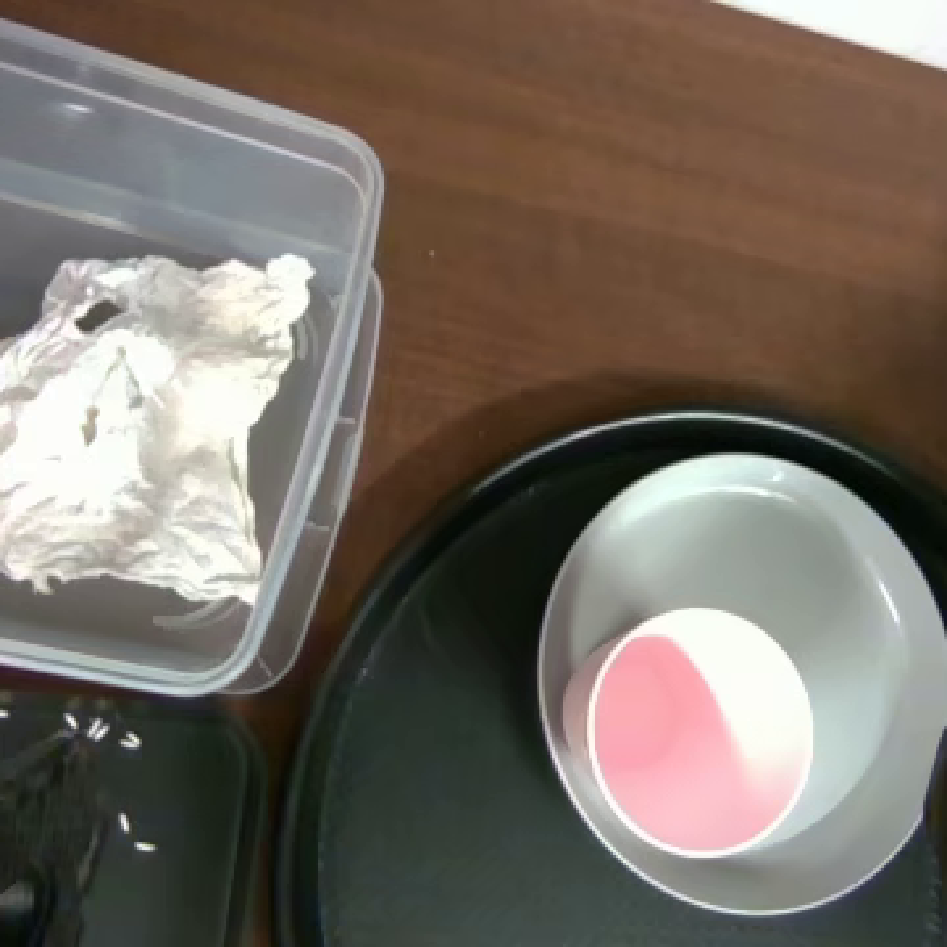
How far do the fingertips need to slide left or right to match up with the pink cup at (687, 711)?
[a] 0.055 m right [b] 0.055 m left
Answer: [a] 0.055 m right
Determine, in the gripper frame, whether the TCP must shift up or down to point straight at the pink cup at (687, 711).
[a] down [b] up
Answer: [a] down
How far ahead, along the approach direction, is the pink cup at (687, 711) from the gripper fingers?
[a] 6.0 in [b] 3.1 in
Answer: [a] 6.0 in
